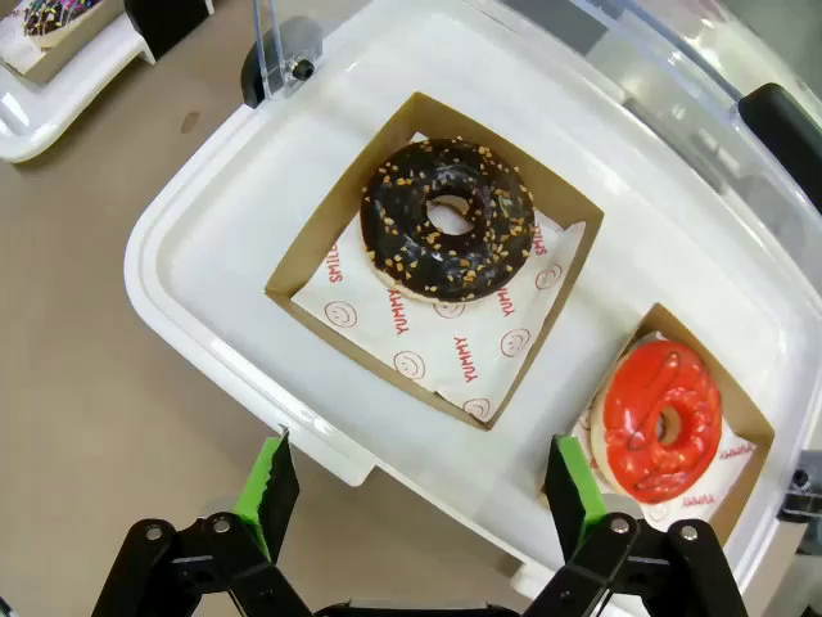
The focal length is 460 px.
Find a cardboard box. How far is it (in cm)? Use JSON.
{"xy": [424, 115], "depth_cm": 24.7}
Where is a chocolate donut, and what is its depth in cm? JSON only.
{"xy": [432, 264], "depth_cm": 22.0}
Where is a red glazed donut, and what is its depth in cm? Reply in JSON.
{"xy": [658, 411], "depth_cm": 22.3}
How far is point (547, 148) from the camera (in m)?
0.280
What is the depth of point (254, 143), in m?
0.239
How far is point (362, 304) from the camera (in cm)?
24.2
